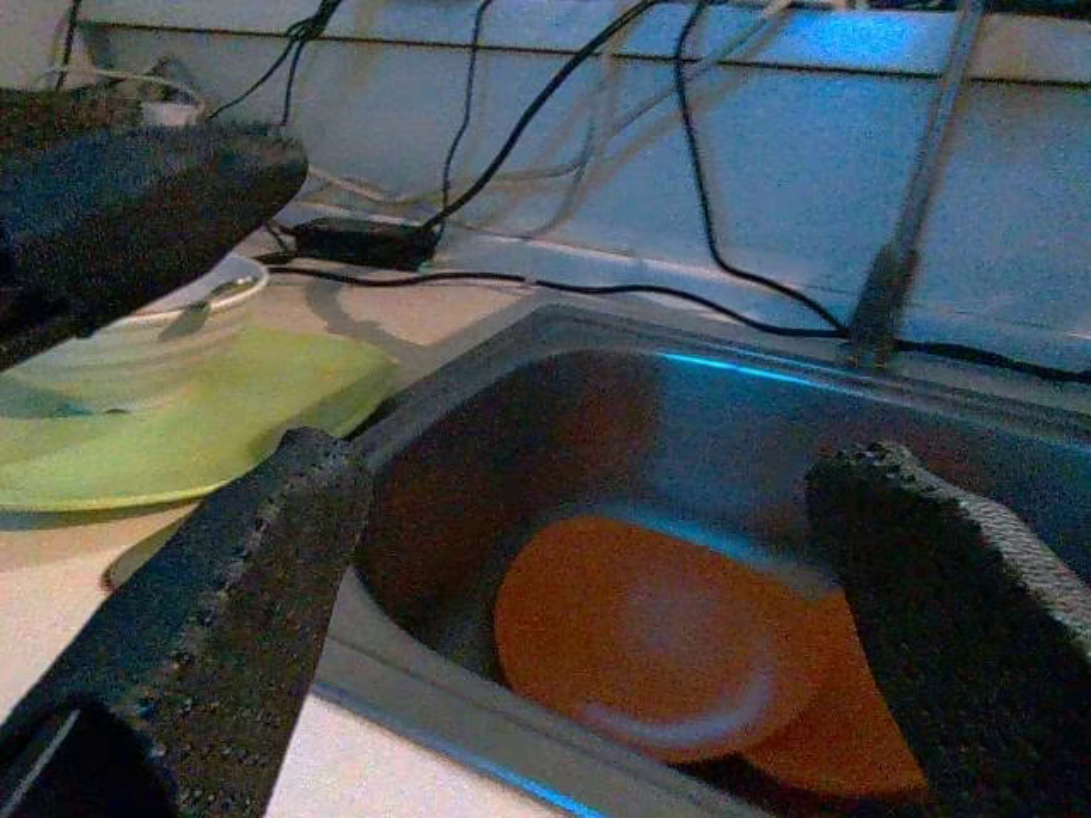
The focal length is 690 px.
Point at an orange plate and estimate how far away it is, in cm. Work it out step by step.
Location: (641, 634)
Opposite edges: (505, 579), (804, 704)
Apparent size = sqrt((804 - 505)^2 + (704 - 579)^2) = 324 px
Actual size: about 20.8 cm
Distance = focal length * actual size / apparent size = 690 * 20.8 / 324 = 44.3 cm
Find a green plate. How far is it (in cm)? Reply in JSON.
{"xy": [278, 382], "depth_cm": 41.1}
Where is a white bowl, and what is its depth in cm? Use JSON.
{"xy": [138, 362], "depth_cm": 33.9}
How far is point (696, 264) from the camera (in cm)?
58.0
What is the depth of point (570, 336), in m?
0.528
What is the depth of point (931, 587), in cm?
7.7
